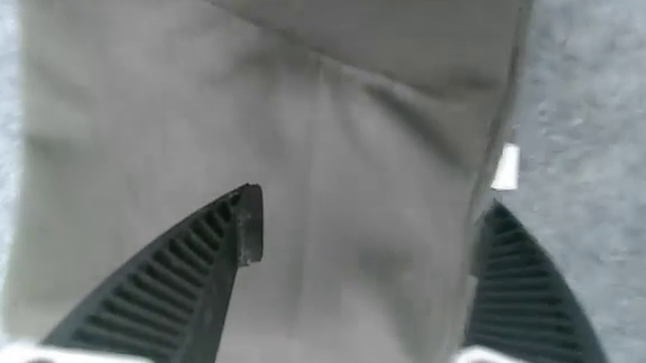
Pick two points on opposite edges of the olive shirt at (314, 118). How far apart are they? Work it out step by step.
Real span ~ 16.6 cm
Edges: (24, 118), (508, 118)
Span in pixels = 508 - 24 = 484 px
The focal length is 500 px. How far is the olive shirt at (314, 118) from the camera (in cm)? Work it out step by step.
Distance = focal length * real span / span in pixels = 500 * 16.6 / 484 = 17.1 cm
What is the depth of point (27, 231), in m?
0.189
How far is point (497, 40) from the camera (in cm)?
14.6
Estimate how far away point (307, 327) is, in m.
0.170
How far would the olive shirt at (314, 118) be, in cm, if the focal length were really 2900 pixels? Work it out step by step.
Distance = focal length * real span / span in pixels = 2900 * 16.6 / 484 = 99.5 cm
